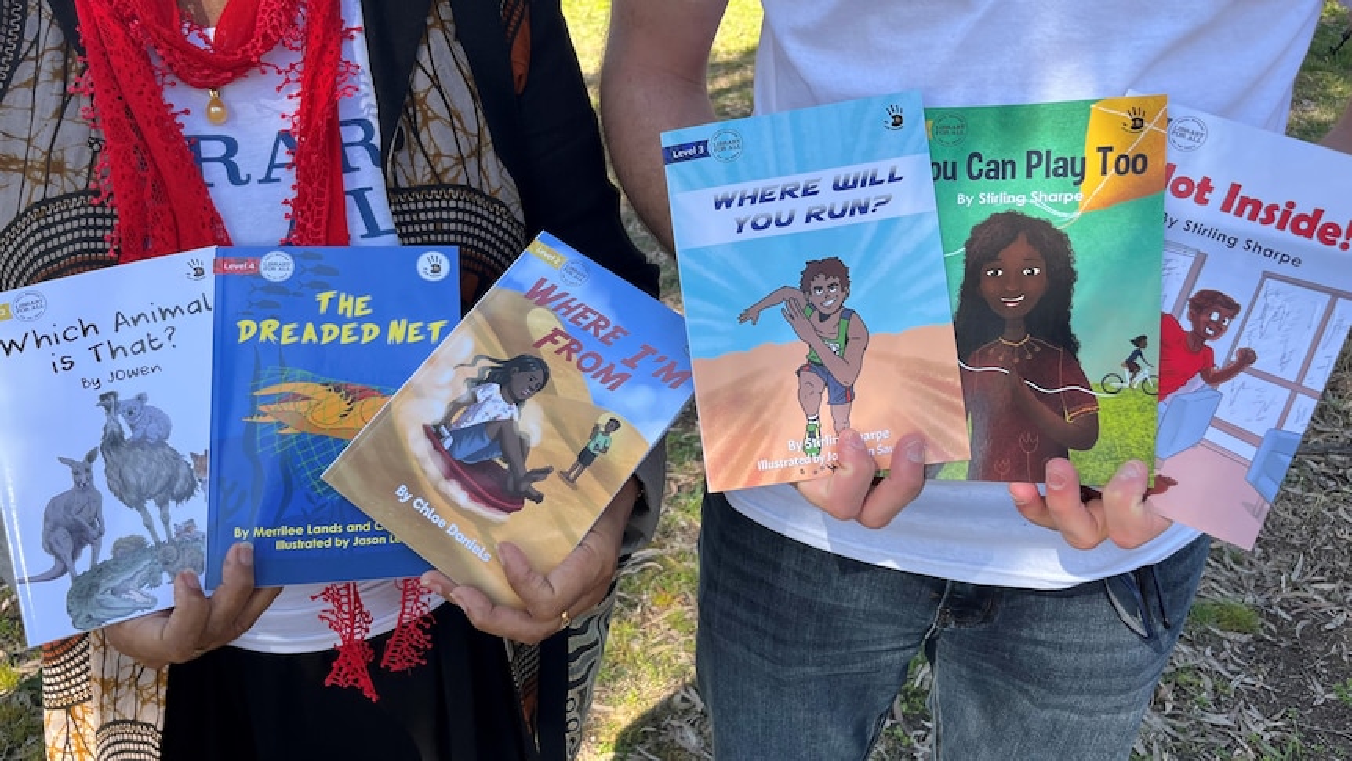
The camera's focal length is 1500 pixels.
> Please tell me the depth of the book @ (x=813, y=289) as seen from the camera. I need it in cm.
Around 86 cm
> Between the book @ (x=813, y=289) and the spot at (x=1103, y=291), how far is it? I need it in cm.
Around 16 cm
> Measure the spot at (x=132, y=369) to the spot at (x=1056, y=336), straight line. I need it in cm.
Around 53 cm
> The spot at (x=1103, y=291) is how far from the camera? I need it in cm.
Around 86 cm
> Find the distance between the spot at (x=298, y=40) and the camera. I need it in cm.
Around 88 cm
